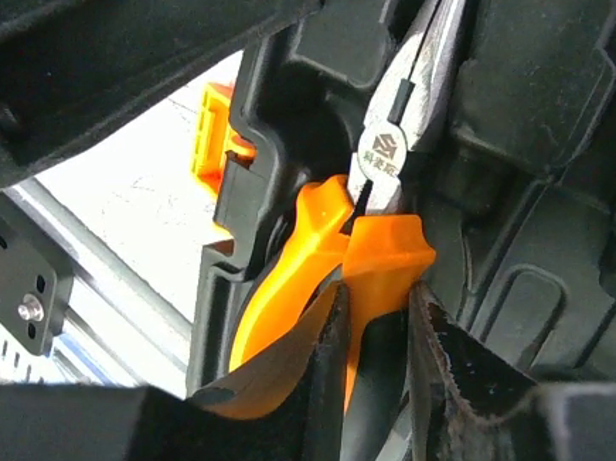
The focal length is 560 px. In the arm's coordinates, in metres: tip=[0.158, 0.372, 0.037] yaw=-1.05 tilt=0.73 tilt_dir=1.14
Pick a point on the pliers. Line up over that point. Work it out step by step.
Pliers: pixel (356, 236)
Going straight down, the gripper lands at: (379, 294)
Gap right in the picture: about -0.003 m
Gap up in the picture: about 0.018 m
Picture right, in the arm's axes = (cos(yaw), sin(yaw)) = (cos(-1.05), sin(-1.05)) = (0.498, -0.867)
Picture up, in the arm's axes = (-sin(yaw), cos(yaw)) = (0.867, 0.498)
Move = gap right * picture right + gap up * picture up = -0.003 * (0.498, -0.867) + 0.018 * (0.867, 0.498) = (0.014, 0.012) m
New position = tip + move = (0.158, 0.372) + (0.014, 0.012) = (0.172, 0.384) m
Length of the move = sqrt(0.014^2 + 0.012^2) = 0.018 m
Lined up to begin with (within 0.02 m)? 0.018 < 0.02, so yes
